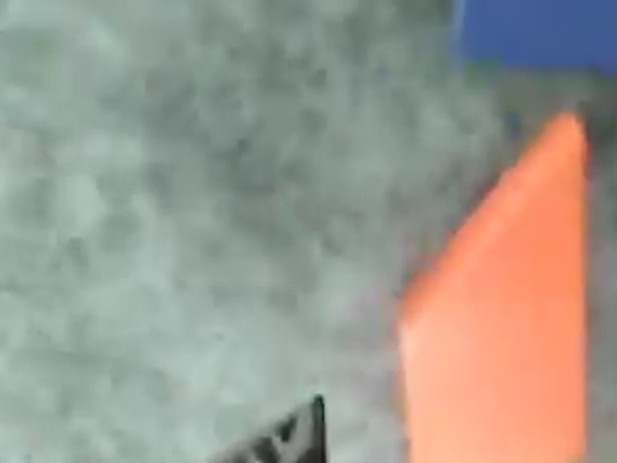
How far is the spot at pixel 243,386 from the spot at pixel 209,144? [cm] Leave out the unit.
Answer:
3.5
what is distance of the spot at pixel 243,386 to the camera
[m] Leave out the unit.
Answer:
0.139
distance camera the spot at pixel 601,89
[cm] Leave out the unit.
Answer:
12.1
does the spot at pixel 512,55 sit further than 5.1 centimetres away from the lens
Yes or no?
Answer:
Yes.
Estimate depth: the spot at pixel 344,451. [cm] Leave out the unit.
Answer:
14.1
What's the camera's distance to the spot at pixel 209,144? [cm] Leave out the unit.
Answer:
12.9
